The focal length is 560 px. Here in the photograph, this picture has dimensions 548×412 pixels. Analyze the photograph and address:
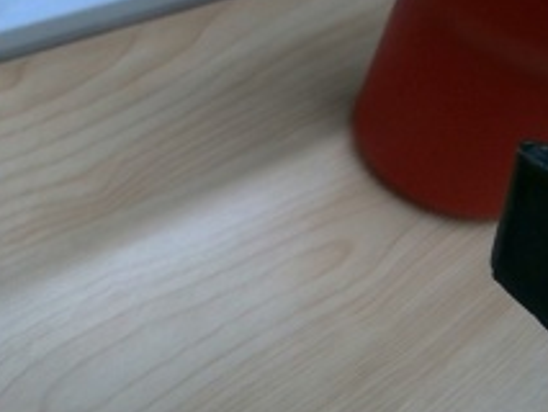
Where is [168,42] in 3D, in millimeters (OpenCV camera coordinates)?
(-47, -73, 243)

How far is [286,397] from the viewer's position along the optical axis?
155 millimetres

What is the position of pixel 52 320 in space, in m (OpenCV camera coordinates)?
(-0.062, 0.032, 0.150)

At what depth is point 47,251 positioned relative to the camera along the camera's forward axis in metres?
0.164

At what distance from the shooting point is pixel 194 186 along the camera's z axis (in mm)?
195

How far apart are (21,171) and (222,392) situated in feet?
0.323

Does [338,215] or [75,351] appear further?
[338,215]

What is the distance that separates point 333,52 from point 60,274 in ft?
0.551

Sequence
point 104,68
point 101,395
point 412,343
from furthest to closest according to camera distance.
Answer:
point 104,68, point 412,343, point 101,395

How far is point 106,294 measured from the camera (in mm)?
160

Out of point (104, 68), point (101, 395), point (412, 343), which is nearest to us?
point (101, 395)

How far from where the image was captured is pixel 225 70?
0.786 ft

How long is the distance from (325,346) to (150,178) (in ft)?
0.262

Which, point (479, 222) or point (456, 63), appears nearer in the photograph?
point (456, 63)

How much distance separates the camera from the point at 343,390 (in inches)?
6.33

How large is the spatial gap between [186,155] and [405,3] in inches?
3.52

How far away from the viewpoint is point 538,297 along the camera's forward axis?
0.292 ft

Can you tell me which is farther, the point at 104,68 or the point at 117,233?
the point at 104,68

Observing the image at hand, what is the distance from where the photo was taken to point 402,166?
0.206 m

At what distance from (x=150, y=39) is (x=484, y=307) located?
168mm

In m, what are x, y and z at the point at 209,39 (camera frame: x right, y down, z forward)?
(-0.030, -0.076, 0.251)

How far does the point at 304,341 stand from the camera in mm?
168

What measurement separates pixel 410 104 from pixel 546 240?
11.3cm
